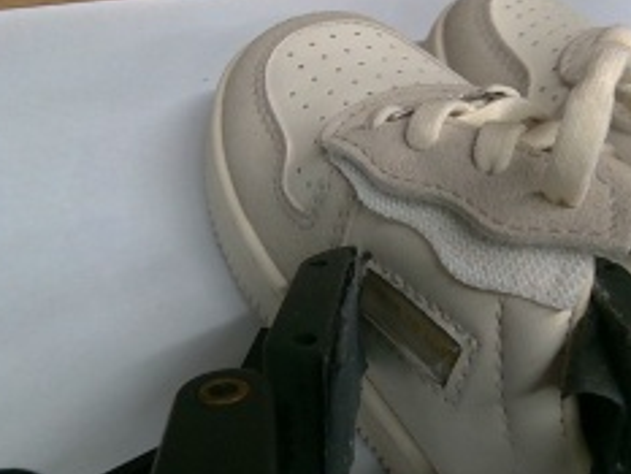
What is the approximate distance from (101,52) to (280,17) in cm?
5.9

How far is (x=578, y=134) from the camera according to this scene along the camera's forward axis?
8.5cm

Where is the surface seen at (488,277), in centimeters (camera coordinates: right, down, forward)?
(2.5, 0.6, 8.3)

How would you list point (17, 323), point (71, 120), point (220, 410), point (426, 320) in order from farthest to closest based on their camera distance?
point (71, 120)
point (17, 323)
point (426, 320)
point (220, 410)

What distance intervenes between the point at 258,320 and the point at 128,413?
0.110 feet

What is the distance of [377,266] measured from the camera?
97mm

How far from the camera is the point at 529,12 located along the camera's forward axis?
171 millimetres

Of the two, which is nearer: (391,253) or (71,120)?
(391,253)

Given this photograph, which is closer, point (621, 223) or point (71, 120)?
point (621, 223)

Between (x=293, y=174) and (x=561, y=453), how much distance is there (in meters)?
0.071

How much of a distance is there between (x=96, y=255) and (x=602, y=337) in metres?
0.112

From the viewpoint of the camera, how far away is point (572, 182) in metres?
0.084

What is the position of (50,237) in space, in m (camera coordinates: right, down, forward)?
(-0.059, 0.000, 0.144)

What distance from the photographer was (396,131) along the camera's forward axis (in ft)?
0.337

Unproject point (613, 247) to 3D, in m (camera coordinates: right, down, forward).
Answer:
(0.044, 0.001, 0.081)

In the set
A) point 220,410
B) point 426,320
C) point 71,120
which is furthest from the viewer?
point 71,120

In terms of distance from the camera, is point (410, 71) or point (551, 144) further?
point (410, 71)

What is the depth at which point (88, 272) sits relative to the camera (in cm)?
14.1

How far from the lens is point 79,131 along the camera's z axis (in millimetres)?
162

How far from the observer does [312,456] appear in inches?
2.91

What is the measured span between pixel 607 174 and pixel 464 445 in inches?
1.93

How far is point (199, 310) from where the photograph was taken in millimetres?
141
